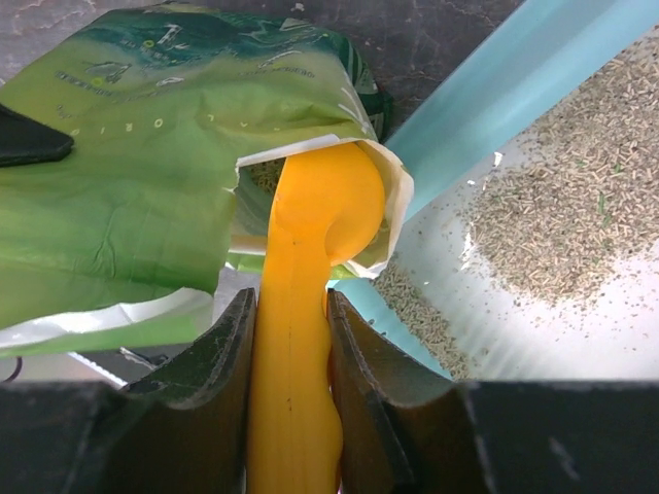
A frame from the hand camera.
Operator: Distance from pixel <578, 72> to pixel <637, 80>? In inches, please. Format: JSON
Robot: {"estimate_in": 6.6}
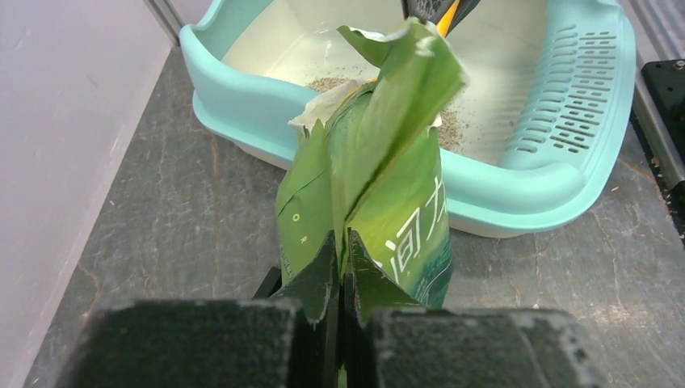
Operator: Distance from pixel <169, 281> to pixel <65, 327>? In inches, please. Format: JSON
Robot: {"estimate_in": 5.2}
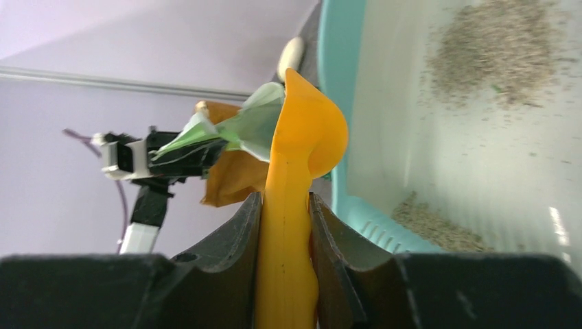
Operator: Distance from pixel <113, 83> to pixel <193, 191>? In inches, please. Format: JSON
Robot: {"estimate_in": 18.9}
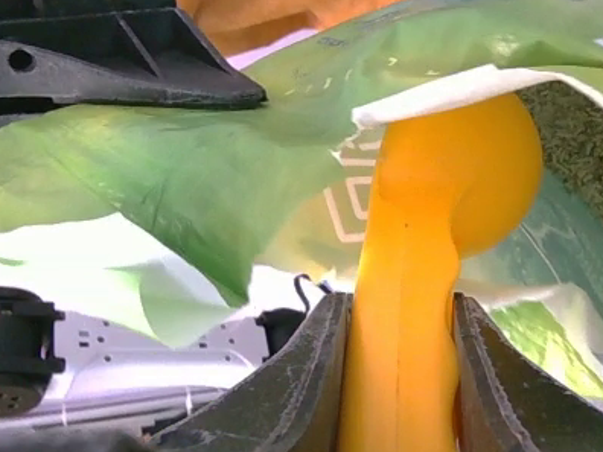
Operator: Distance from pixel <133, 120> to pixel <529, 66>? In inches, please. Format: JSON
Robot: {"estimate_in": 4.7}
